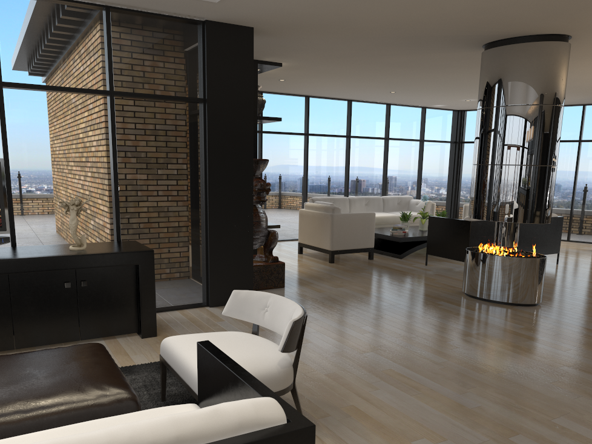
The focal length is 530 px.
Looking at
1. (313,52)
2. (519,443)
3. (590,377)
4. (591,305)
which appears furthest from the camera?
(313,52)

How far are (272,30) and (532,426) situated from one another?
167 inches

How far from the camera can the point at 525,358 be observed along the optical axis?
407cm

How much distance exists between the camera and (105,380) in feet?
7.73

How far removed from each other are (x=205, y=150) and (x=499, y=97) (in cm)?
306

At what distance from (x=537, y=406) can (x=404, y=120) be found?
9.08 m

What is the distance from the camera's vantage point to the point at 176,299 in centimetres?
532

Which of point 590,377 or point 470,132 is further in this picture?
point 470,132

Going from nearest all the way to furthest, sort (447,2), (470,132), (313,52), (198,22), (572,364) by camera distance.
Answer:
(572,364), (447,2), (198,22), (313,52), (470,132)

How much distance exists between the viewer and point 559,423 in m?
3.00

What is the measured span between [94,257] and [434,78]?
19.4ft

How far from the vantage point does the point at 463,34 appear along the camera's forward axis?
18.0 feet

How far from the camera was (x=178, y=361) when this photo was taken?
2.82m

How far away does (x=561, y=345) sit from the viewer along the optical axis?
440cm

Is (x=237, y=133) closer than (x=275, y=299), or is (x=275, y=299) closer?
(x=275, y=299)

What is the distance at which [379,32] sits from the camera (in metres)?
5.45

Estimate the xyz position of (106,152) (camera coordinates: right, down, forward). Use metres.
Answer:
(-1.70, -0.61, 4.87)

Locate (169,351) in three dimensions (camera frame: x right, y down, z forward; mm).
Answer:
(-718, 734, 2973)

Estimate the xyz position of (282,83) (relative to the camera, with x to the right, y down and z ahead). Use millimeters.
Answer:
(-210, -2228, 8927)

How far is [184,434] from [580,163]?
1150 cm

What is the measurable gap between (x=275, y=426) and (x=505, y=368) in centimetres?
297

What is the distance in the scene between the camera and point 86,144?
4783mm

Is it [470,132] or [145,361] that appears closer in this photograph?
[145,361]
